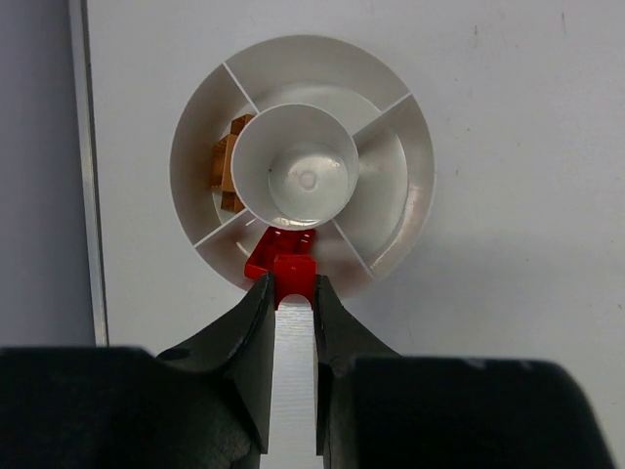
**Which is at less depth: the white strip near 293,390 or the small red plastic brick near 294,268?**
The small red plastic brick.

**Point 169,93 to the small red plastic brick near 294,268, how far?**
232 mm.

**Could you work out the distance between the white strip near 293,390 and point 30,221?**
252 mm.

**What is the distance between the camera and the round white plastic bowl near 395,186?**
280 mm.

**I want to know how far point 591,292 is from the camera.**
292 mm.

